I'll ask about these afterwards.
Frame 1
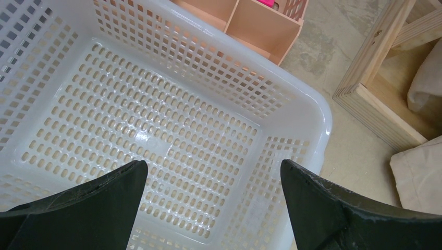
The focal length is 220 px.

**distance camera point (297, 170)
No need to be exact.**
Roughly 5 inches.

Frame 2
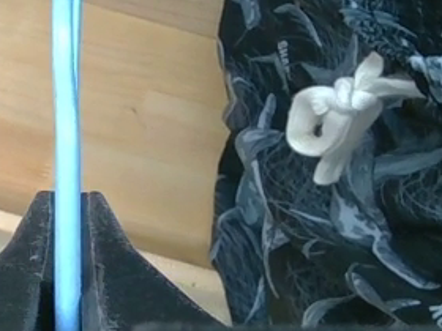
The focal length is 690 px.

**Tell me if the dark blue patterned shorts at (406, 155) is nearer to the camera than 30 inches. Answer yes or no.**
Yes.

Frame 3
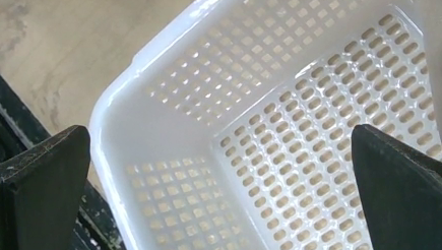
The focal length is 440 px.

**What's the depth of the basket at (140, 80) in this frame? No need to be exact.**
Roughly 12 inches.

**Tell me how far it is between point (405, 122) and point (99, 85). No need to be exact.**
Roughly 11 inches.

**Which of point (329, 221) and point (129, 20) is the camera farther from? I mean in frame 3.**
Point (129, 20).

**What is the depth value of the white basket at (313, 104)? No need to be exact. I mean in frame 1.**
Roughly 10 inches.

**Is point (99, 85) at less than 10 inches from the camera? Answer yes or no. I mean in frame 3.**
No.

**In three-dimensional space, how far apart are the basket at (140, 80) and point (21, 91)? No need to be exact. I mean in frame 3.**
Roughly 11 inches.

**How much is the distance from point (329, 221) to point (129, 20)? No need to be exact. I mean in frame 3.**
Roughly 11 inches.

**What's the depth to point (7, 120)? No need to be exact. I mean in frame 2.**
Roughly 21 inches.

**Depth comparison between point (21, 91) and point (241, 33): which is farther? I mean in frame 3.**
Point (21, 91).

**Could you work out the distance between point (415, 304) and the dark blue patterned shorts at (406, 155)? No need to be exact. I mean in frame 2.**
Roughly 3 inches.

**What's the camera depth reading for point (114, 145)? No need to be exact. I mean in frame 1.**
Roughly 12 inches.

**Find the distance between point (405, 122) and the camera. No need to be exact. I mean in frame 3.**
Roughly 12 inches.

